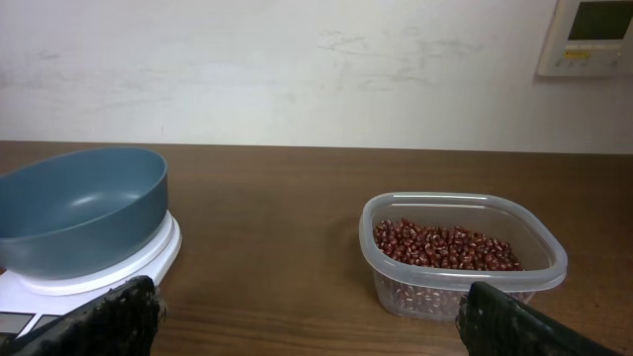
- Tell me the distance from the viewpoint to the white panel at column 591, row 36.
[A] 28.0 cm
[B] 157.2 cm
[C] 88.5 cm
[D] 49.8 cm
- D
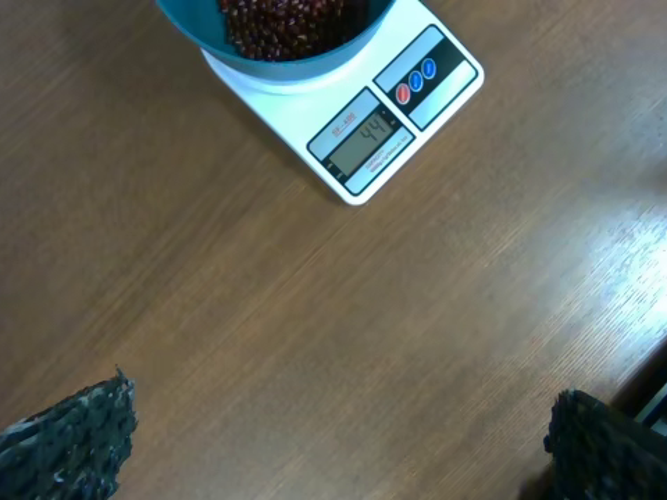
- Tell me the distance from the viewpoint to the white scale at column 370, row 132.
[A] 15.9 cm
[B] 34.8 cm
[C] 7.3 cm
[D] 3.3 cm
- B
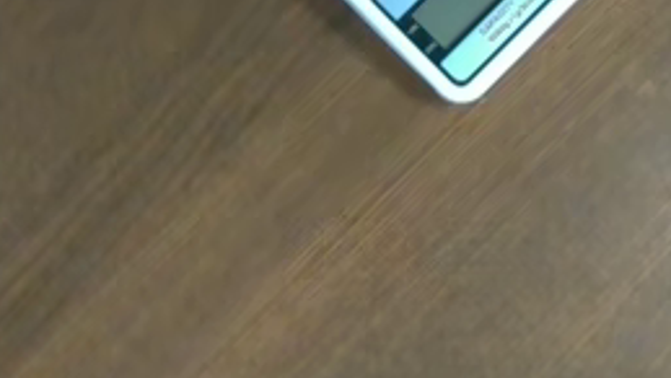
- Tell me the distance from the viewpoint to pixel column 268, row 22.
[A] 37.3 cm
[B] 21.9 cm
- A
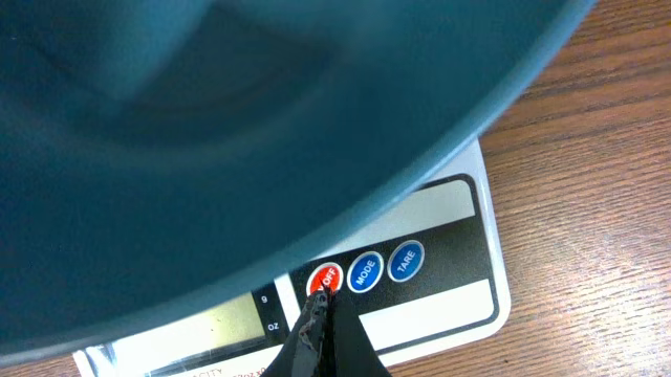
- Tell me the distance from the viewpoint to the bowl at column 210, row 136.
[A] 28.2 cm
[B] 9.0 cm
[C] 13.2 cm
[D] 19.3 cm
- B
